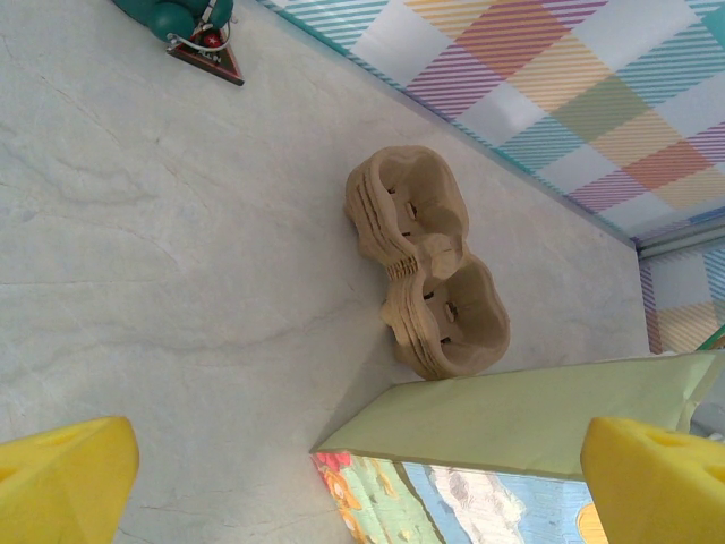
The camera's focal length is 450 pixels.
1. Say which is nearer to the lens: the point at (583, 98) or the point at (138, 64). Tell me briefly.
Pretty sure it's the point at (138, 64).
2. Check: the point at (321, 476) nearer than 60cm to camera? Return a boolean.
true
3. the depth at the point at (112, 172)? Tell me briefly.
That's 33.7cm.
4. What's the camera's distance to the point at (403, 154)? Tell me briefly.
Close to 40.6cm.
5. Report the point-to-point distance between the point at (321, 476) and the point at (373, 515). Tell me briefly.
~5.9cm
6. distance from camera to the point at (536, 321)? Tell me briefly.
The point at (536, 321) sits about 58.3cm away.
